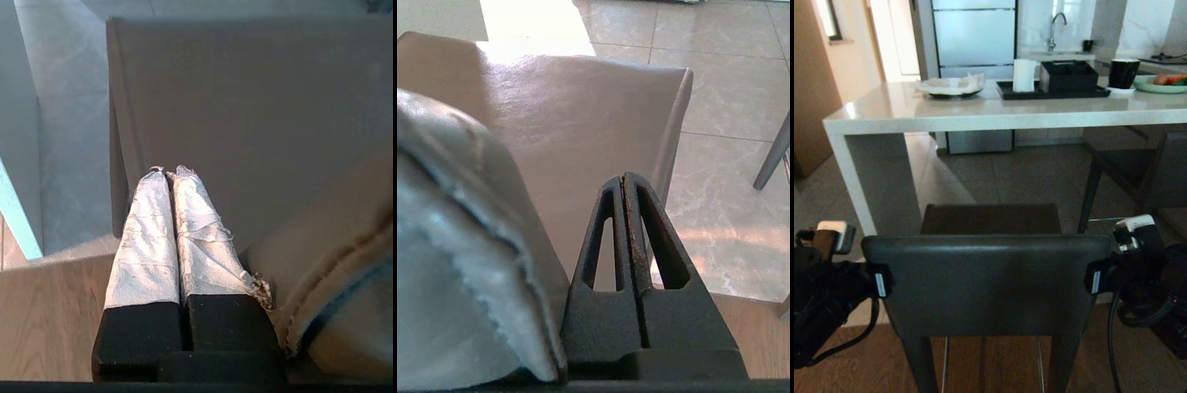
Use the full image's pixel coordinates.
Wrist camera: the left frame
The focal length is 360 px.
[INFO] the surface at (196, 157) distance from lens: 0.320m
[INFO] the surface at (174, 152) depth estimate: 0.318m
[INFO] depth reading for the surface at (44, 58): 1.286m
[INFO] the surface at (244, 101) observed depth: 0.371m
